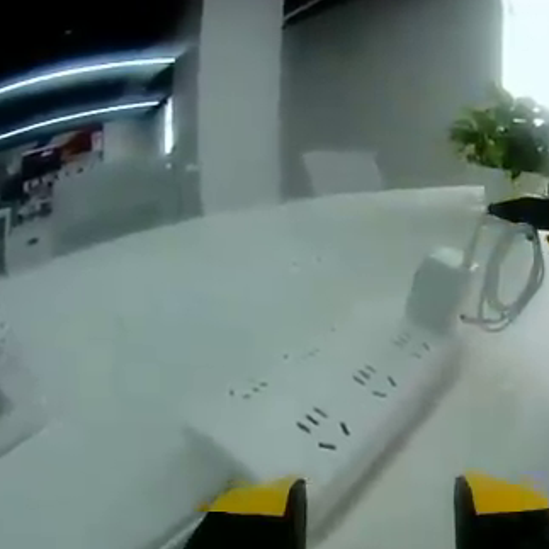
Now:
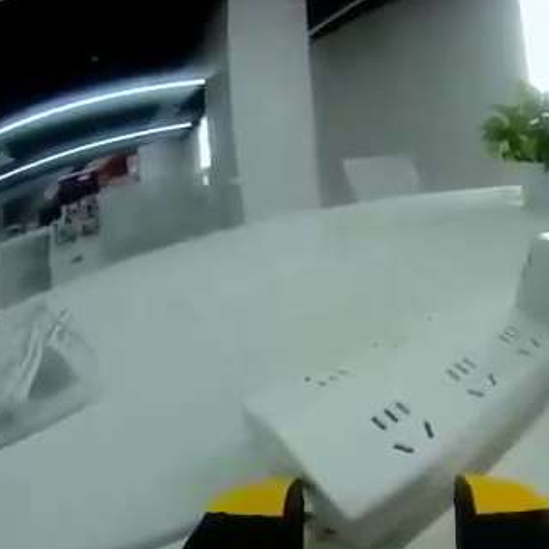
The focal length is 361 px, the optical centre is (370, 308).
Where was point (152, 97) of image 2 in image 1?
[120, 74]
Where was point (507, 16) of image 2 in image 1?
[488, 17]
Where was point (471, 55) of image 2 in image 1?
[447, 53]
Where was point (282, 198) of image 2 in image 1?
[242, 185]
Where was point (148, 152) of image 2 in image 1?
[113, 128]
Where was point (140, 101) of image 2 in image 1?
[108, 76]
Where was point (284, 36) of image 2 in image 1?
[259, 19]
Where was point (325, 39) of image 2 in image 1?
[299, 26]
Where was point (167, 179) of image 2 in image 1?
[129, 158]
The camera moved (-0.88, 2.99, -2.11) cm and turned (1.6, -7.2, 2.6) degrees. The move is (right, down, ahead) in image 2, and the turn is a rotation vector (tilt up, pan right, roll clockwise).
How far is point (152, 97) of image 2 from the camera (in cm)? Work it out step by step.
Same point in image 1: (120, 74)
Lens distortion: too large to triangulate
Depth ≈ 304.8 cm
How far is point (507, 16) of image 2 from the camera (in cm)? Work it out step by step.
Same point in image 1: (488, 17)
Lens distortion: too large to triangulate
Depth ≈ 179.0 cm
